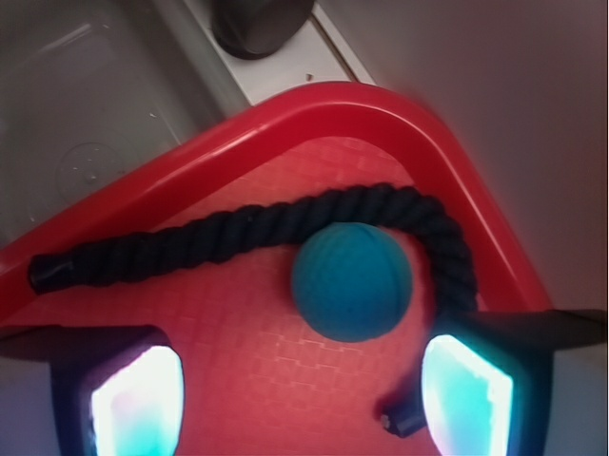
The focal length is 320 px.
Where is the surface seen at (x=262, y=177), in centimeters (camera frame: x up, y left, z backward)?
(2.3, 1.1, -12.9)

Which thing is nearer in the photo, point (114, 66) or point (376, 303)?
point (376, 303)

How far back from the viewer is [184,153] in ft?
0.365

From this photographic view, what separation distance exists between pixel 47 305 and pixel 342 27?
17.2 cm

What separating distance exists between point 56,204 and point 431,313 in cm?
19.7

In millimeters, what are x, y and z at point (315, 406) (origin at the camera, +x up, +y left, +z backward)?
(-71, -11, -125)

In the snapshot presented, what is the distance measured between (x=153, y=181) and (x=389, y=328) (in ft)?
0.311

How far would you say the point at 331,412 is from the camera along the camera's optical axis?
0.413ft

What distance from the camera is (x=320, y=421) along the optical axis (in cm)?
12.5

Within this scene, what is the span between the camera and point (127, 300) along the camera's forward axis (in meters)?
0.117

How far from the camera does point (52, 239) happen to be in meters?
0.100

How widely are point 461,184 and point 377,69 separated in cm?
6.5

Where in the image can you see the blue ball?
[351,281]

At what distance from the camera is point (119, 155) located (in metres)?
0.169

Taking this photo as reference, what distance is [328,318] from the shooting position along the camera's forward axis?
0.336ft

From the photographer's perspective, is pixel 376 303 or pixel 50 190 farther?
pixel 50 190

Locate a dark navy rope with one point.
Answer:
(239, 237)

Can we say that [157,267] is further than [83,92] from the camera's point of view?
No

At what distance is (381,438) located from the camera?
0.419ft
